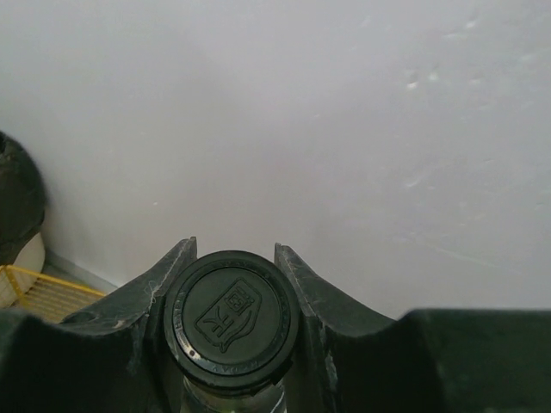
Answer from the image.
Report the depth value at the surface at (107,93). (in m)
0.413
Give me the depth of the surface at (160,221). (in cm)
50.1
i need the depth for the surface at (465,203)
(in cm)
31.6
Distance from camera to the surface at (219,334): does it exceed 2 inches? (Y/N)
Y
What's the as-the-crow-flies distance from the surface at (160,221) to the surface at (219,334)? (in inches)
17.3
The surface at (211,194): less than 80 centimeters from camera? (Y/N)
Y
